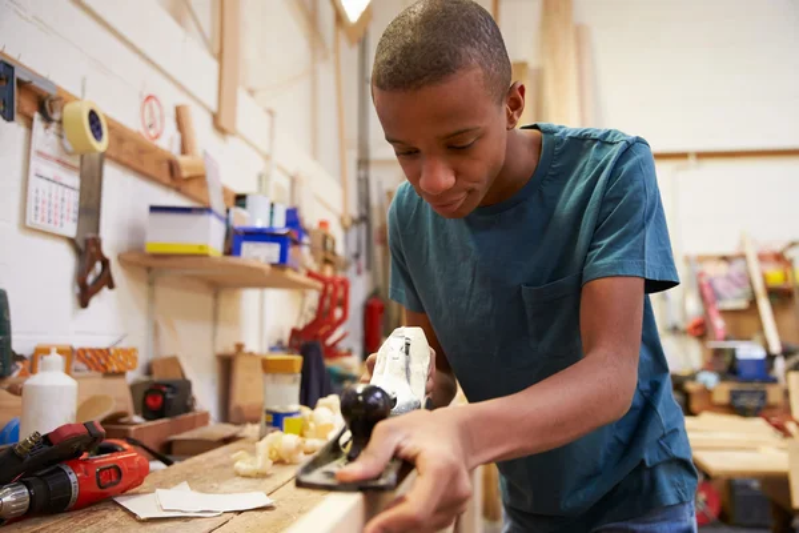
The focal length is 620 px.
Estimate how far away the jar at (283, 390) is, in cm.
174.7
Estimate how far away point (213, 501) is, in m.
1.042
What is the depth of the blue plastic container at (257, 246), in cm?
226.2
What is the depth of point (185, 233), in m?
1.958
